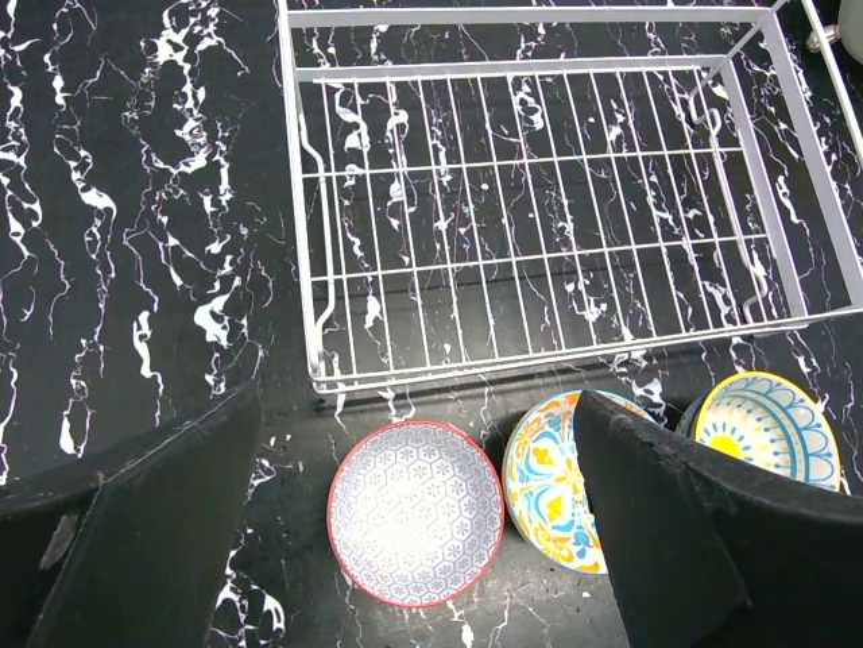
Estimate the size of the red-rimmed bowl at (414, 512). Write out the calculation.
Actual span ≈ 11.7 cm
Edges: (415, 420), (415, 606)
Span in the image = 606 − 420 = 186 px
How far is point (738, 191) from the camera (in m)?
0.514
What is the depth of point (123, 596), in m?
0.081
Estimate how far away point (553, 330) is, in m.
0.451
